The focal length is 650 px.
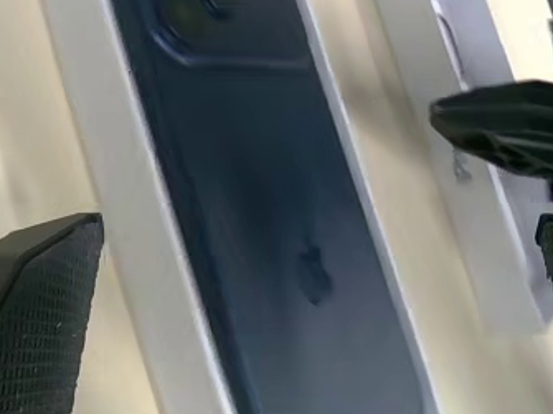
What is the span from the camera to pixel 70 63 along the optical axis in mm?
150

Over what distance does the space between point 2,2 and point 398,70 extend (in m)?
0.210

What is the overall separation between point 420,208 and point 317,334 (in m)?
0.143

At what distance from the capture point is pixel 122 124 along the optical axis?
14.3 centimetres

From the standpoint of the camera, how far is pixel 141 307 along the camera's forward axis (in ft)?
0.485

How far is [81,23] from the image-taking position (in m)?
0.146

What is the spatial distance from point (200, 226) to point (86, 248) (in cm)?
5.1

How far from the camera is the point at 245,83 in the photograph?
0.578 feet

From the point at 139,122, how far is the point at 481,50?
10.62 inches

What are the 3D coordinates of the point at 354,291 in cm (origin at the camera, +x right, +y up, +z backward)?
(2.3, -2.5, -19.5)

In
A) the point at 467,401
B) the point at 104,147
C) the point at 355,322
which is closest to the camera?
the point at 104,147

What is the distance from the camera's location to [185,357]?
0.463 feet

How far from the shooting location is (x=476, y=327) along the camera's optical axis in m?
0.314

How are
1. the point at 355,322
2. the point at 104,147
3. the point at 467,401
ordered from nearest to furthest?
the point at 104,147
the point at 355,322
the point at 467,401

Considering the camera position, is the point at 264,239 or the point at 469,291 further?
the point at 469,291

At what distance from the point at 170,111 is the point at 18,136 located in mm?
35

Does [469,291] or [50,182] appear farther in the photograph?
[469,291]

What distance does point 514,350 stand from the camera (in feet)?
1.125

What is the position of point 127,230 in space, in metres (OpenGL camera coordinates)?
(-0.034, -0.005, -0.147)

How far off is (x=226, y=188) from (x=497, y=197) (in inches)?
7.23

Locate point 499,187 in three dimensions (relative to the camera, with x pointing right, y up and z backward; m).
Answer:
(0.104, 0.009, -0.303)

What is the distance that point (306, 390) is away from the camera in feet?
0.529

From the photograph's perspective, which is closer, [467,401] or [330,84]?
[330,84]
